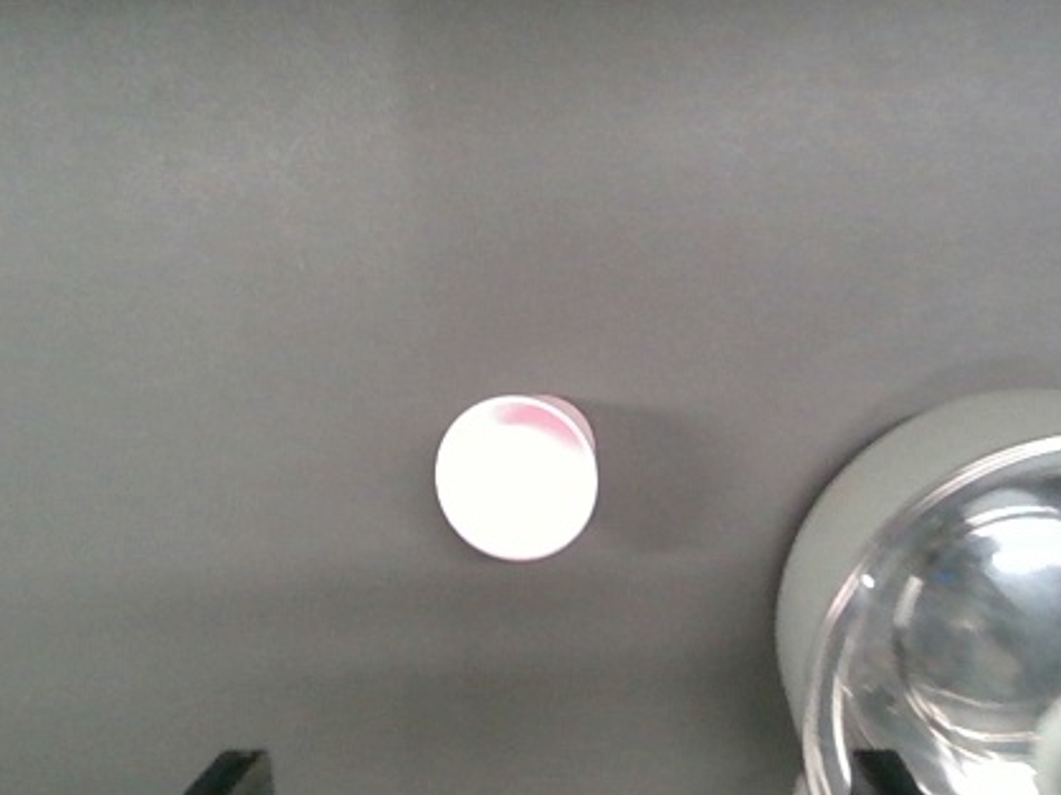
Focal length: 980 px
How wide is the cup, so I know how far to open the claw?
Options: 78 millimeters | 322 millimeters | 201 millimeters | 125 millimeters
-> 78 millimeters
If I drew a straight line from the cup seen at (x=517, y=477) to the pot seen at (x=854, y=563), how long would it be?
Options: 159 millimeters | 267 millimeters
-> 159 millimeters
